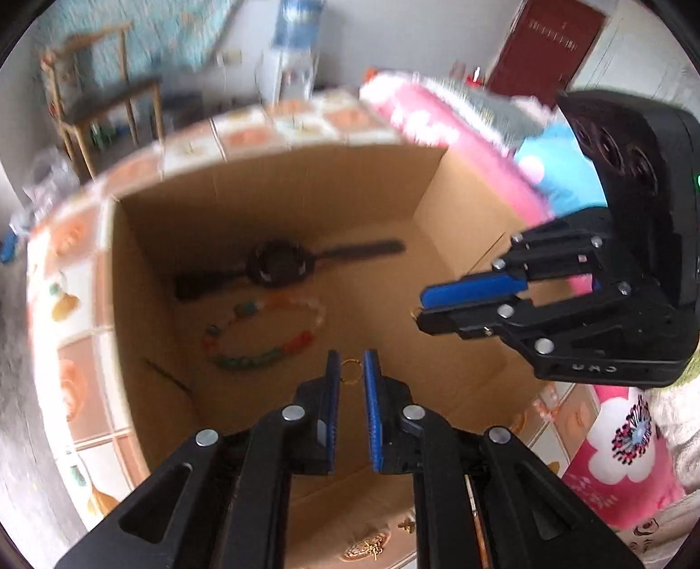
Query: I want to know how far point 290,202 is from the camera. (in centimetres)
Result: The depth is 22.1 cm.
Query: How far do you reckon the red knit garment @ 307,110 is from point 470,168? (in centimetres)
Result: I don't see the red knit garment anywhere in the frame.
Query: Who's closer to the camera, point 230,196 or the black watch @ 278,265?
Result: That's point 230,196.
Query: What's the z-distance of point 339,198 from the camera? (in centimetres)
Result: Somewhere near 24.7 cm.
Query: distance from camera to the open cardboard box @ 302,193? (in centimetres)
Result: The camera is 21.9 cm from the open cardboard box @ 302,193.
